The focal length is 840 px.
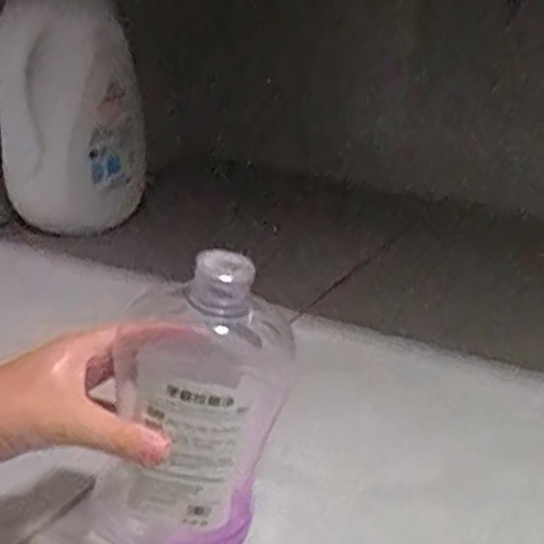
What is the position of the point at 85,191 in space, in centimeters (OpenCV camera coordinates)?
(-19.7, -8.5, 90.2)

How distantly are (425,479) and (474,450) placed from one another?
56 mm

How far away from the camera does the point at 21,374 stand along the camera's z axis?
1.302 feet

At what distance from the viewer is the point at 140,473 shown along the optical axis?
1.354 ft

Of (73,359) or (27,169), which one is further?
(27,169)

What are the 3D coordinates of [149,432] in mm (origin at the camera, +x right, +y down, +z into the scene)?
(-59, 77, 400)

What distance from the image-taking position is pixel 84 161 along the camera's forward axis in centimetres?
89.6

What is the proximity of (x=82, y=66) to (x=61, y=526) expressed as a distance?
54.3 centimetres

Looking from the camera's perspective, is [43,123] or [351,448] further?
[43,123]

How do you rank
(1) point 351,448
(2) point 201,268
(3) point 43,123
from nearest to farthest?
(2) point 201,268 < (1) point 351,448 < (3) point 43,123

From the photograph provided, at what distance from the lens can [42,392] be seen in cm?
39.4

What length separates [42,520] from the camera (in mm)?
487

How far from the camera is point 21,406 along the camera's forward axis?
0.387 meters

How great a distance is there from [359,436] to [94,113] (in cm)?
49.3

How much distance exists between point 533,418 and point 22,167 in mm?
569

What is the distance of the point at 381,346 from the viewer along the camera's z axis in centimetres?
68.6

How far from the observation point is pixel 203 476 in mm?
414

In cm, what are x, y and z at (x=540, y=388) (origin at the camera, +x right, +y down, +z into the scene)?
(20.8, 9.1, 64.1)

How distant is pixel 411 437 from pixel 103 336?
0.875ft

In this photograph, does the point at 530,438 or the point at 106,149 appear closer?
the point at 530,438

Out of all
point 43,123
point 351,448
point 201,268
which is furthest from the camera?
point 43,123

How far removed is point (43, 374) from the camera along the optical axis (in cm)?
39.9

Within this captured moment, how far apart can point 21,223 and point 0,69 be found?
154 mm
